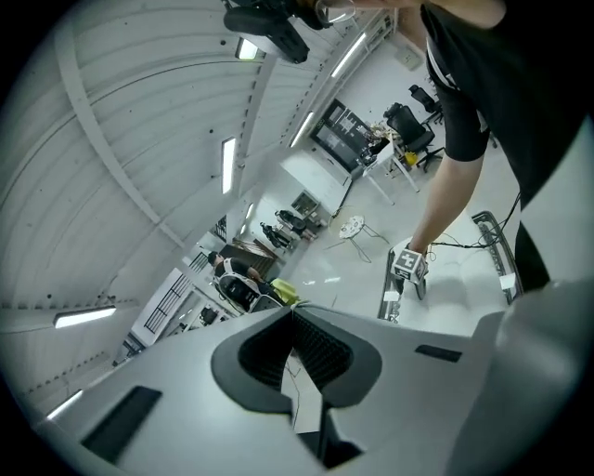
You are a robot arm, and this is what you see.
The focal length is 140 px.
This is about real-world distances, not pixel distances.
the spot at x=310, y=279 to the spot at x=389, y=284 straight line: 2.33 m
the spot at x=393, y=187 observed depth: 2.44 m
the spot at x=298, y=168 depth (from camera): 4.19 m
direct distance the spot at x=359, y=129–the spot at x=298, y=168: 2.12 m
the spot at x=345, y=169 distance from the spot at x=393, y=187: 3.53 m
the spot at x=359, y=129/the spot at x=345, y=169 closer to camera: The spot at x=359, y=129
